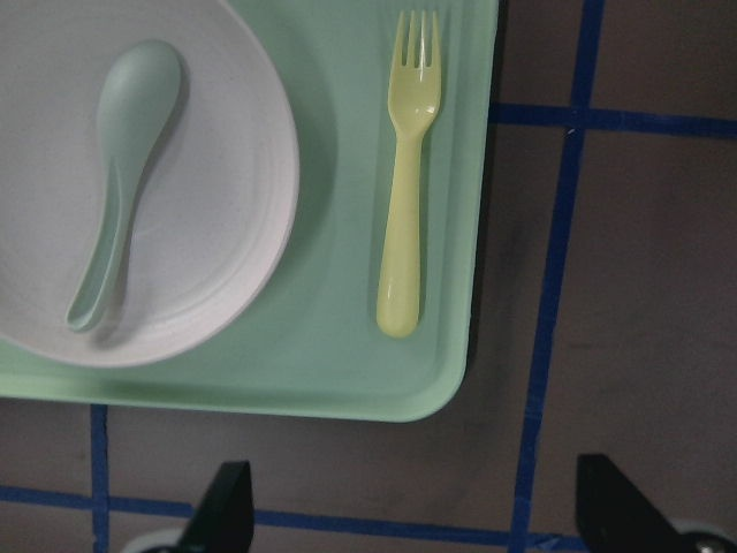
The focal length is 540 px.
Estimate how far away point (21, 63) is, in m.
0.262
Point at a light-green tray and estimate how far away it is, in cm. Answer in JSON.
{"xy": [305, 351], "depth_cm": 29.1}
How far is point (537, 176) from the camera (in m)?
0.272
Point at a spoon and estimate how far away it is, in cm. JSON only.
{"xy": [142, 85], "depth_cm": 25.7}
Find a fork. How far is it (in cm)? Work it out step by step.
Pixel: (416, 74)
Edges: (401, 337), (417, 31)
Apparent size = √((417 - 401)² + (337 - 31)²) = 306 px
Real size ≈ 15.2 cm
Depth = focal length · real size / apparent size = 540 · 15.2 / 306 = 26.8 cm
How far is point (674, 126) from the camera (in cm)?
26.5
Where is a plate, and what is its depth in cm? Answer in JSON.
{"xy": [221, 184], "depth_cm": 27.2}
